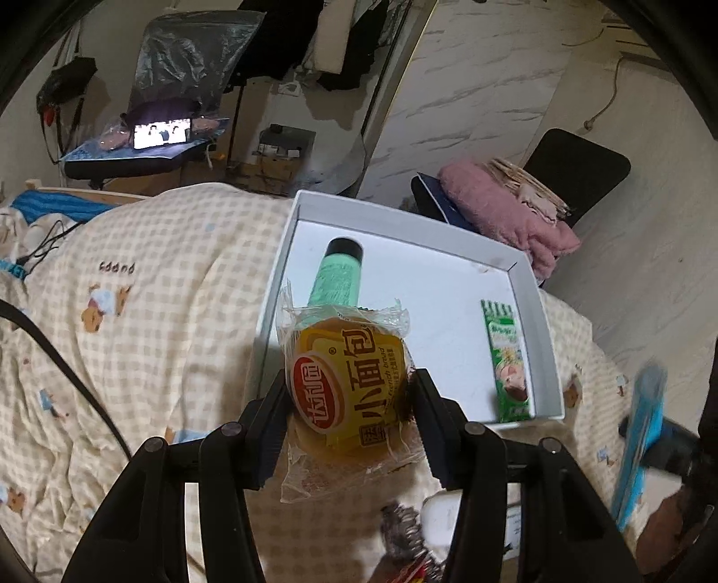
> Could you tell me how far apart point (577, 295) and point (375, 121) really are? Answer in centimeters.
~108.7 cm
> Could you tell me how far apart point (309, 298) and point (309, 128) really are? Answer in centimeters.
~158.2 cm
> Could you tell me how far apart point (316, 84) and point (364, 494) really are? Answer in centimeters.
~171.9 cm
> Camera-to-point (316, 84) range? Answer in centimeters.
~116.4 cm
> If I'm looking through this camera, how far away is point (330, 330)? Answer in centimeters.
~10.1 cm
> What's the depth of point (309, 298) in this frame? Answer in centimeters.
~20.4 cm
